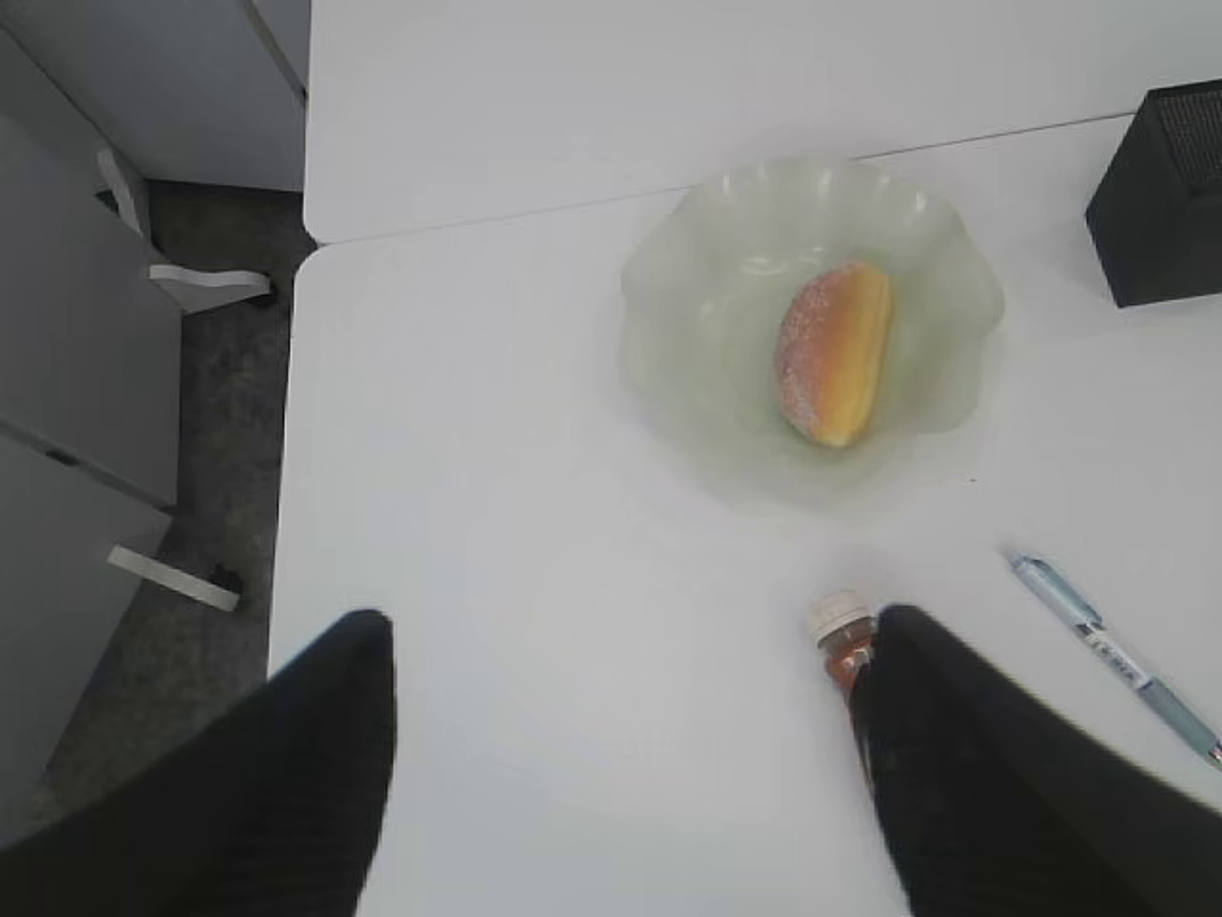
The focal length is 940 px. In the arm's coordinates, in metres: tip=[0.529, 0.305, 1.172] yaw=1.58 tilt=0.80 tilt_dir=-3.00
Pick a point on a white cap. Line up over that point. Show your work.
White cap: at (846, 606)
Where the gripper would land: (724, 814)
Error right in the image ≈ 0.069 m
Error up in the image ≈ 0.098 m
Image right, in the arm's axes = (cos(yaw), sin(yaw)) = (cos(1.58), sin(1.58)) = (-0.009, 1.000)
Image up, in the arm's axes = (-sin(yaw), cos(yaw)) = (-1.000, -0.009)
Move = error right × image right + error up × image up = 0.069 × (-0.009, 1.000) + 0.098 × (-1.000, -0.009) = (-0.099, 0.068) m
New position = tip + move = (0.529, 0.305) + (-0.099, 0.068) = (0.430, 0.373) m
Distance to move = √((-0.099)² + 0.068²) = 0.120 m
Lined up already (within 0.02 m)? 0.120 ≥ 0.02, so no
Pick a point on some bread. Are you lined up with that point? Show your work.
Bread: at (837, 319)
Where the gripper would land: (724, 814)
Error right in the image ≈ 0.076 m
Error up in the image ≈ 0.256 m
Image right, in the arm's axes = (cos(yaw), sin(yaw)) = (cos(1.58), sin(1.58)) = (-0.009, 1.000)
Image up, in the arm's axes = (-sin(yaw), cos(yaw)) = (-1.000, -0.009)
Move = error right × image right + error up × image up = 0.076 × (-0.009, 1.000) + 0.256 × (-1.000, -0.009) = (-0.257, 0.074) m
New position = tip + move = (0.529, 0.305) + (-0.257, 0.074) = (0.272, 0.379) m
Distance to move = √((-0.257)² + 0.074²) = 0.267 m
Lined up (within 0.02 m)? 0.267 ≥ 0.02, so no
